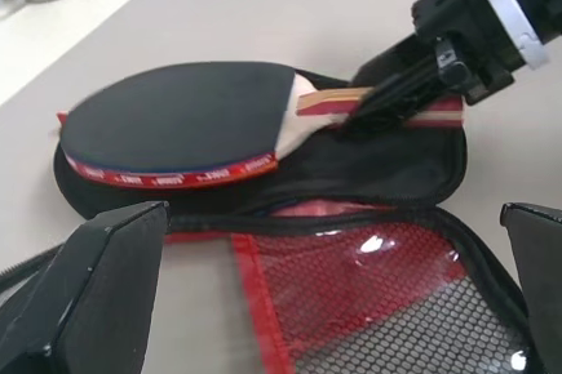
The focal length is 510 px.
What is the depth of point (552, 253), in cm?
8.6
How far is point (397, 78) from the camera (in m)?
0.280
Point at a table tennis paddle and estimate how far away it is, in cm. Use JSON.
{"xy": [271, 107], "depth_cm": 32.1}
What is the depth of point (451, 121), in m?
0.295
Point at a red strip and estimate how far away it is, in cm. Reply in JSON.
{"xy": [260, 165], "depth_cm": 28.7}
